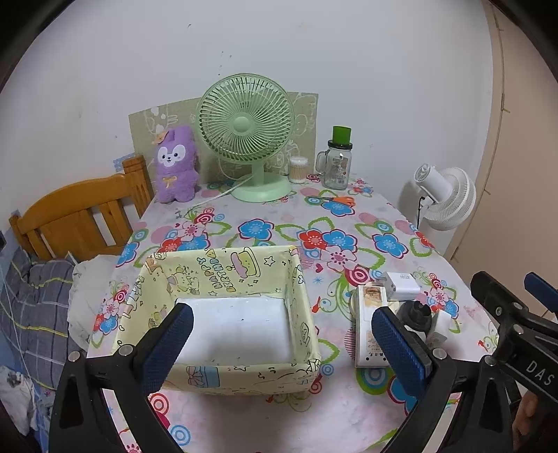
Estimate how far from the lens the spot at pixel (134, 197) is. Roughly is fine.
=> About 0.57 m from the camera.
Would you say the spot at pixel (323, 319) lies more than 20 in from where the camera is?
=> No.
